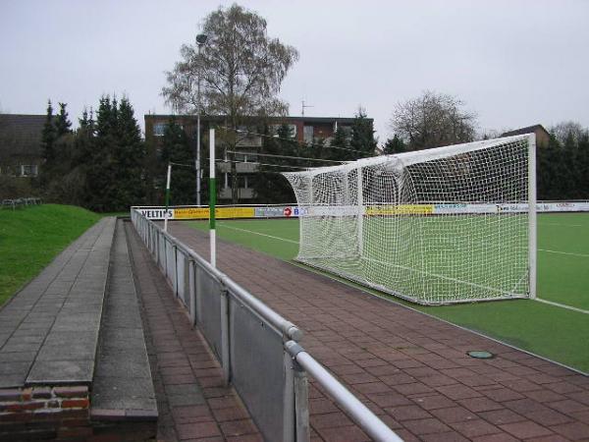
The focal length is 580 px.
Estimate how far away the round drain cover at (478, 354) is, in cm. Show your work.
Edges: (466, 354), (494, 354)
True span ≈ 27.9 cm
Apparent span = 494 − 466 = 28 px
Distance = focal length × true span ÷ apparent span = 580 × 27.9 ÷ 28 = 577.9 cm
